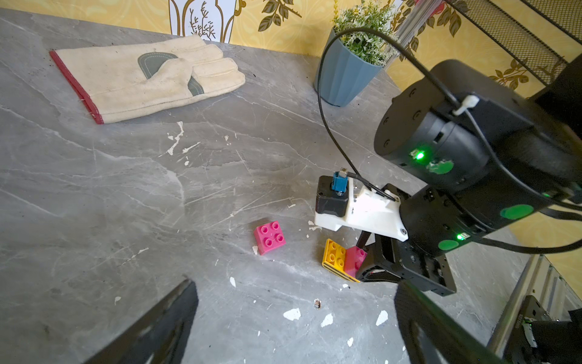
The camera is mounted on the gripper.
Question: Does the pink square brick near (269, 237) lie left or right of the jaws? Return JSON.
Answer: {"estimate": "left"}

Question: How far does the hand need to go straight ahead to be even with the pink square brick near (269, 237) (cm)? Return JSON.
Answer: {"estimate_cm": 13.6}

